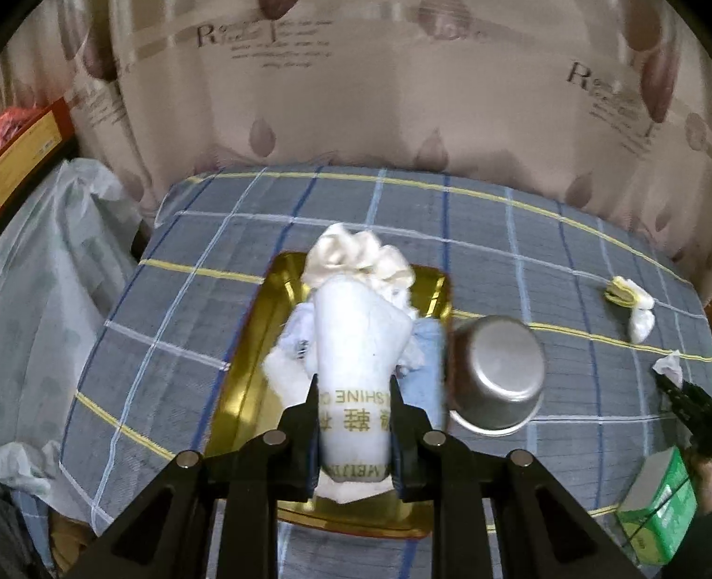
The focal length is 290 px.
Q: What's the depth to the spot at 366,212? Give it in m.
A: 0.392 metres.
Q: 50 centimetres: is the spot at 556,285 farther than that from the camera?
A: No.
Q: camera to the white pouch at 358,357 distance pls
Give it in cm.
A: 10.0 centimetres.
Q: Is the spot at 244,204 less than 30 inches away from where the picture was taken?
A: Yes.
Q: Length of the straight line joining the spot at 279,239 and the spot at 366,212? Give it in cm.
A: 12.5 centimetres.
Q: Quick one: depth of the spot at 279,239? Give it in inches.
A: 14.3 inches.
